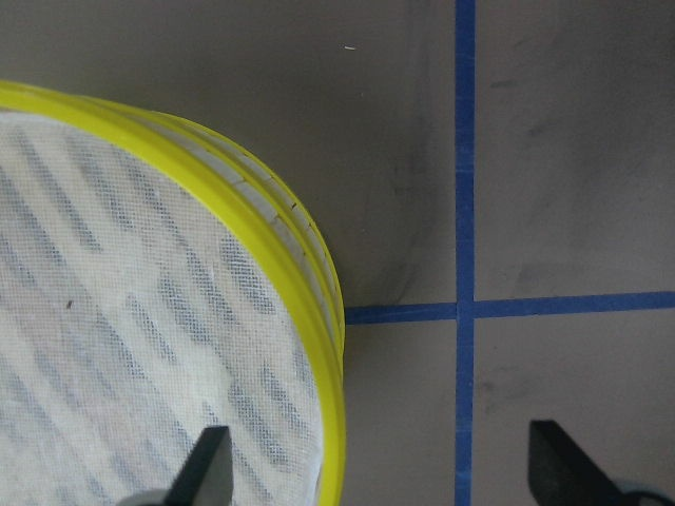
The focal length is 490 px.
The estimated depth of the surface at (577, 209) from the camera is 26 cm.
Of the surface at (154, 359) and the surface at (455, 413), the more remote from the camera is the surface at (455, 413).
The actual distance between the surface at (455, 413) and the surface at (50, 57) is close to 29 cm.
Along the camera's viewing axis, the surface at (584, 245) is 26 cm out.
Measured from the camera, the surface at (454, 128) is 25 cm away.
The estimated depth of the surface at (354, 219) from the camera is 26 cm.
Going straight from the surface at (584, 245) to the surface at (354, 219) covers 13 cm.
